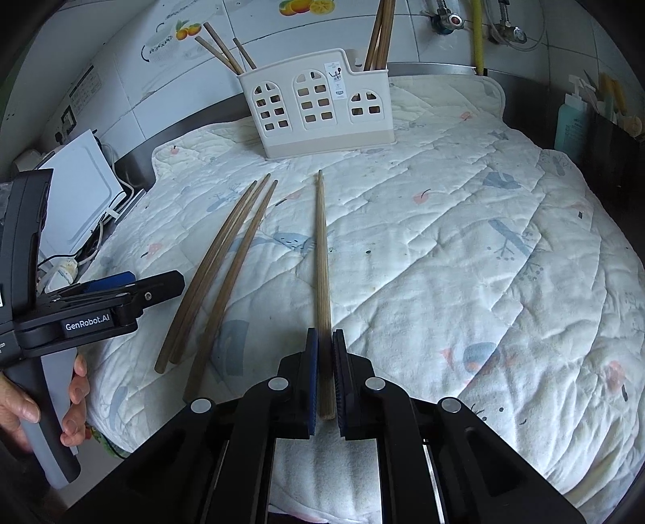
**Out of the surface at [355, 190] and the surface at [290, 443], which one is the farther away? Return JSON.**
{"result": "surface at [355, 190]"}

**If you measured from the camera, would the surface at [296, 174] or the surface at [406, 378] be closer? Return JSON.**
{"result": "surface at [406, 378]"}

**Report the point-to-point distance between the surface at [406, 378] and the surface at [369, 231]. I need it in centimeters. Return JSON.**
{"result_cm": 10.9}

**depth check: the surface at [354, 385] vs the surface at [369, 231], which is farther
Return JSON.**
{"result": "surface at [369, 231]"}

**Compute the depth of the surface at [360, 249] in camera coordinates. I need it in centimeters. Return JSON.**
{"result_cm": 16.9}

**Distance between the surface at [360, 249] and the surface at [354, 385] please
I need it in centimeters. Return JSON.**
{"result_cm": 10.7}

